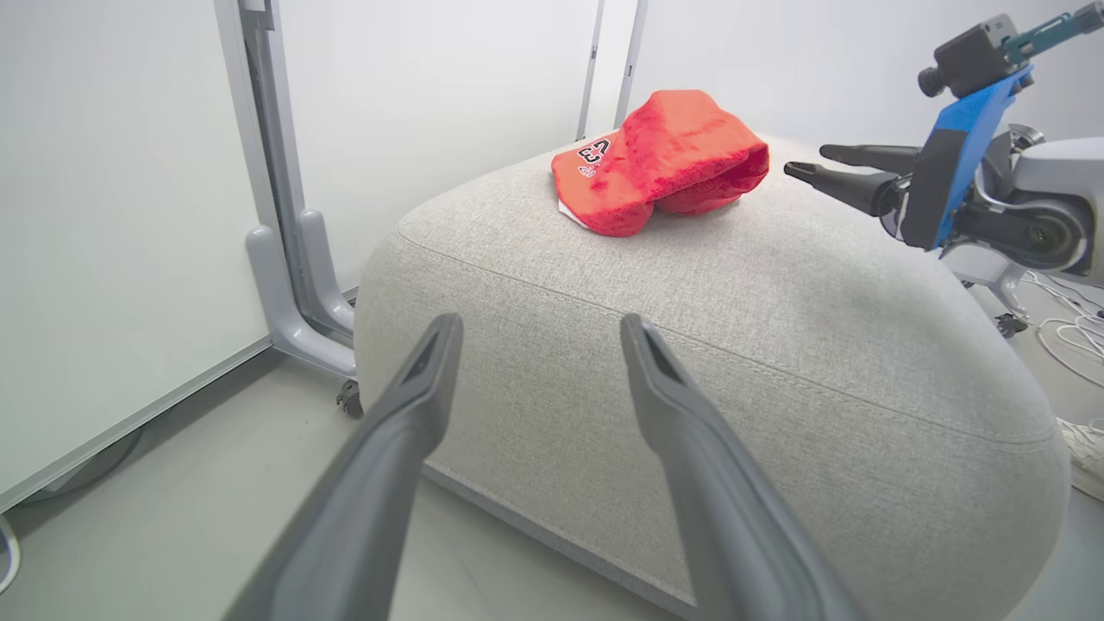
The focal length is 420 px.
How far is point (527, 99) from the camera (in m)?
1.07
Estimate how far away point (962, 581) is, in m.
0.23
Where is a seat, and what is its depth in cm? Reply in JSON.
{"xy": [776, 344], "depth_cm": 26.4}
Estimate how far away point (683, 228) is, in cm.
35.7
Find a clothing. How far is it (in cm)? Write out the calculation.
Pixel: (673, 146)
Opposite edges: (555, 190), (750, 130)
Size in pixels = sqrt((750 - 555)**2 + (190 - 130)**2) = 204 px
Physical size ~ 16.6 cm
Distance = focal length * physical size / size in pixels = 420 * 16.6 / 204 = 34.2 cm
